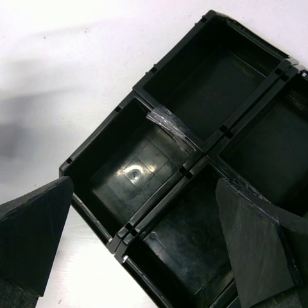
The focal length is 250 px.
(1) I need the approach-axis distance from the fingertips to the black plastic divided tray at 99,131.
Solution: Roughly 13.8 centimetres
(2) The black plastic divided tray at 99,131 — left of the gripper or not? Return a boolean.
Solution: True
